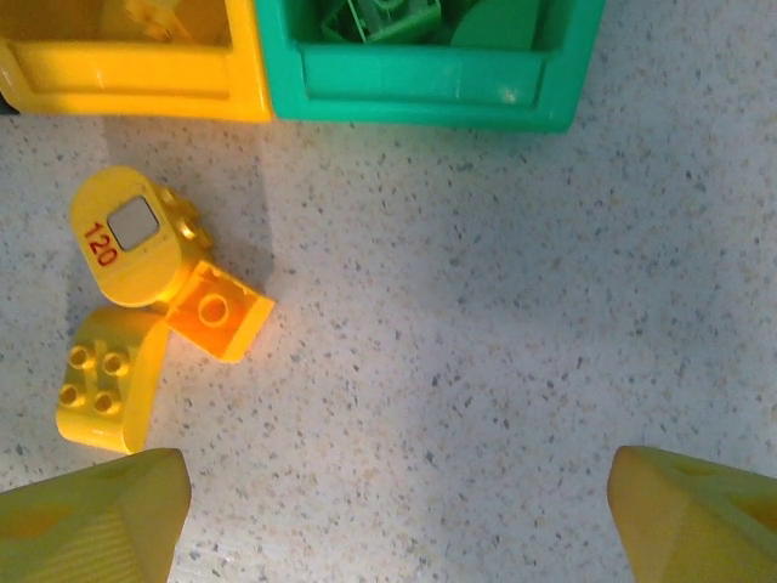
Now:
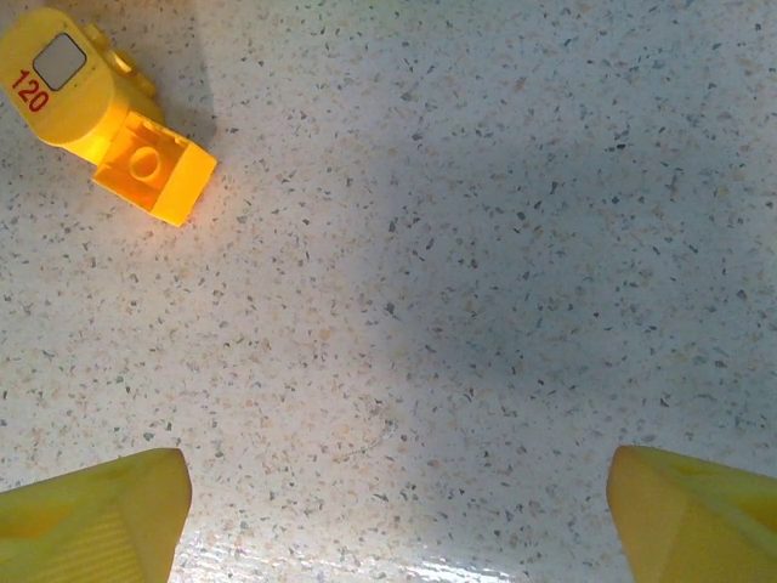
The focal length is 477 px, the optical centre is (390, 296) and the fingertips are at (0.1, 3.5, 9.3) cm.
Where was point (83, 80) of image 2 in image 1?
[153, 247]
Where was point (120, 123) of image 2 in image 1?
[188, 277]
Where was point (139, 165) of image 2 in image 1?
[206, 310]
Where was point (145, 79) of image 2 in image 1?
[205, 236]
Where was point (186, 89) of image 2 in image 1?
[247, 225]
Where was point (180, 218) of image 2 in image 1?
[238, 355]
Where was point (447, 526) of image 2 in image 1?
out of view
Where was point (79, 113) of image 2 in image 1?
[147, 277]
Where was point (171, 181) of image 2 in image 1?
[237, 330]
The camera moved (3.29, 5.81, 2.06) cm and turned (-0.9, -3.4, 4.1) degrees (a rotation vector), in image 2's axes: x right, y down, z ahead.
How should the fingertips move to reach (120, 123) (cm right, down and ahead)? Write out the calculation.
Same point in image 1: (188, 277)
Lens distortion: small
Corrected for the turn = (188, 277) rotated by (0.9, 3.4, -4.1) degrees = (219, 283)
Parallax in y = 283 - 123 = 160 px
Pixels from centre = 283 - 296 = -13 px
Depth = (focal length · move down - pixels from centre · move ahead) / parallax = (477 · 5.81 - (-13) · 2.06) / 160 = (2771.37 - (-26.78)) / 160 = 2798.15 / 160 = 17.5 cm
Right of the camera = (x - centre x) · depth / focal length = (120 - 390) · 17.5 / 477 = -9.9 cm
Down from the camera = (y - centre y) · depth / focal length = (123 - 296) · 17.5 / 477 = -6.3 cm
Offset = (right, down, depth) - fingertips = (-9.9, -6.3, 17.5) - (0.1, 3.5, 9.3) = (-10.0, -9.8, 8.2) cm
Between the fingers? no
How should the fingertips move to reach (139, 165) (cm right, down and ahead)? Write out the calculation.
Same point in image 1: (206, 310)
Lens distortion: small
Corrected for the turn = (206, 310) rotated by (0.9, 3.4, -4.1) degrees = (239, 314)
Parallax in y = 314 - 165 = 149 px
Pixels from centre = 314 - 296 = 18 px
Depth = (focal length · move down - pixels from centre · move ahead) / parallax = (477 · 5.81 - 18 · 2.06) / 149 = (2771.37 - 37.08) / 149 = 2734.29 / 149 = 18.4 cm
Right of the camera ≈ -9.9 cm
Down from the camera ≈ -5.1 cm
Offset = (right, down, depth) - fingertips = (-9.9, -5.1, 18.4) - (0.1, 3.5, 9.3) = (-10.0, -8.6, 9.1) cm
Between the fingers? no
